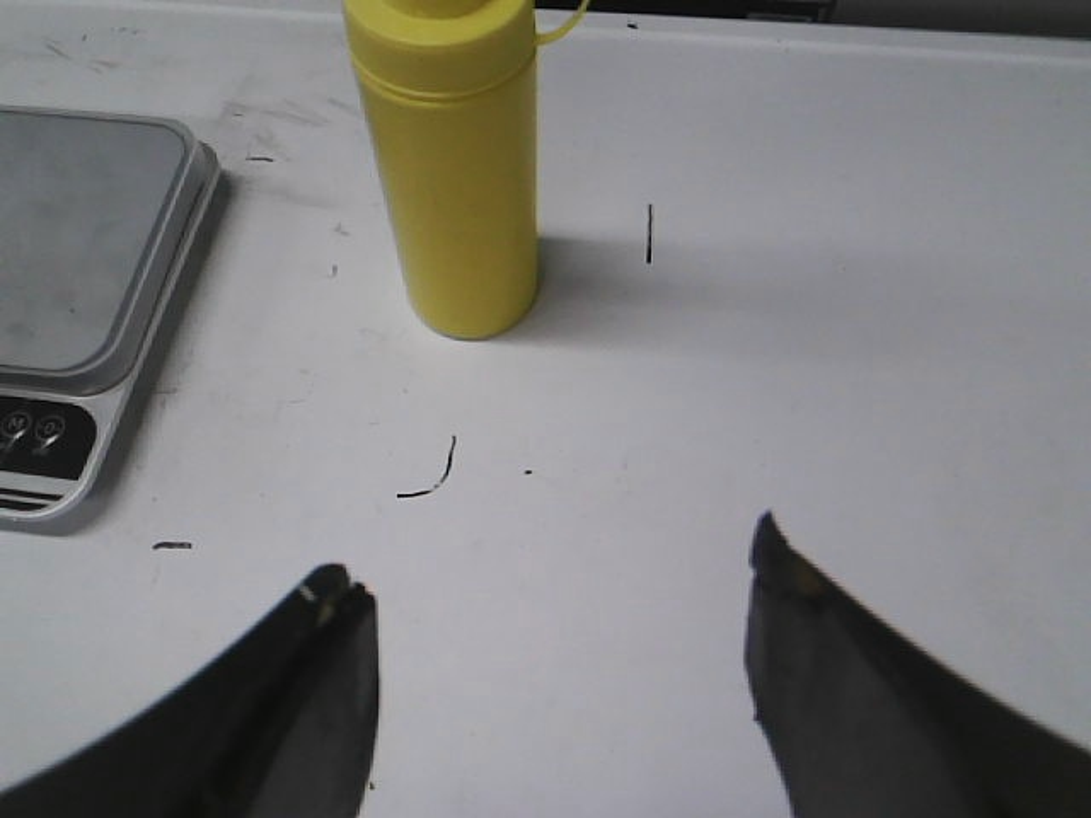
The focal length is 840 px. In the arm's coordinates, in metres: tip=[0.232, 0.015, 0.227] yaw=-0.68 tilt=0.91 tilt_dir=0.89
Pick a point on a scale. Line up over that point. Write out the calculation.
Scale: pixel (104, 195)
Where the gripper would land: (563, 793)
Gap right in the picture ≈ -0.201 m
Gap up in the picture ≈ 0.242 m
Picture right, in the arm's axes = (cos(yaw), sin(yaw)) = (cos(-0.68), sin(-0.68)) = (0.778, -0.629)
Picture up, in the arm's axes = (-sin(yaw), cos(yaw)) = (0.629, 0.778)
Move = gap right × picture right + gap up × picture up = -0.201 × (0.778, -0.629) + 0.242 × (0.629, 0.778) = (-0.004, 0.315) m
New position = tip + move = (0.232, 0.015) + (-0.004, 0.315) = (0.228, 0.330) m
Distance to move = √((-0.004)² + 0.315²) = 0.315 m
Lined up before moving (within 0.02 m)? 0.315 ≥ 0.02, so no
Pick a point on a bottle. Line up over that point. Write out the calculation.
Bottle: pixel (445, 67)
Where the gripper would land: (563, 793)
Gap right in the picture ≈ -0.032 m
Gap up in the picture ≈ 0.184 m
Picture right, in the arm's axes = (cos(yaw), sin(yaw)) = (cos(-0.68), sin(-0.68)) = (0.778, -0.629)
Picture up, in the arm's axes = (-sin(yaw), cos(yaw)) = (0.629, 0.778)
Move = gap right × picture right + gap up × picture up = -0.032 × (0.778, -0.629) + 0.184 × (0.629, 0.778) = (0.091, 0.163) m
New position = tip + move = (0.232, 0.015) + (0.091, 0.163) = (0.323, 0.178) m
Distance to move = √(0.091² + 0.163²) = 0.187 m
Lined up before moving (within 0.02 m)? 0.187 ≥ 0.02, so no
